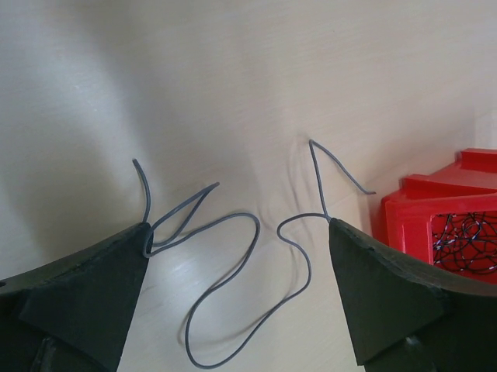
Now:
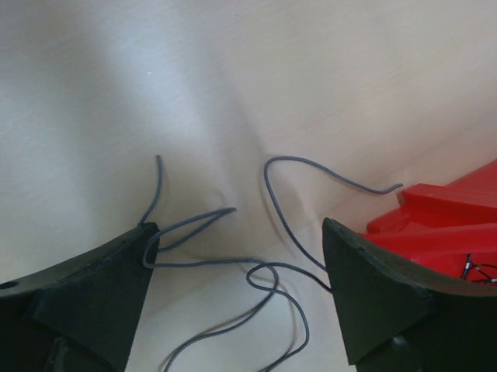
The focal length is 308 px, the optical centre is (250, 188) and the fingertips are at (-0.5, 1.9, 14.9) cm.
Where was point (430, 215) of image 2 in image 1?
[428, 193]
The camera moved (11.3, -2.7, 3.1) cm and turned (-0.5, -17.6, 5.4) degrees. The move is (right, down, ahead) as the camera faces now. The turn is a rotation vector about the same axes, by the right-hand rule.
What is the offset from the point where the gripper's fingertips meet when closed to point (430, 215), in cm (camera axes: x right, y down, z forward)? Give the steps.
Same point in image 1: (428, 193)
Lens distortion: small
Without the rotation = (428, 193) rotated by (0.5, 17.6, -5.4) degrees = (587, 164)
Disparity in x = 587 - 430 = 157 px
Pixels from centre = 587 - 250 = 337 px
Depth = (focal length · move right - pixels from centre · move ahead) / disparity = (308 · 11.3 - 337 · 3.1) / 157 = (3480.4 - 1044.7) / 157 = 2435.7 / 157 = 15.5 cm
Right of the camera = (x - centre x) · depth / focal length = (430 - 250) · 15.5 / 308 = 9.1 cm
Down from the camera = (y - centre y) · depth / focal length = (215 - 188) · 15.5 / 308 = 1.4 cm
Offset = (right, down, depth) - fingertips = (9.1, 1.4, 15.5) - (-0.5, 1.9, 14.9) = (9.6, -0.5, 0.6) cm
Between the fingers? no
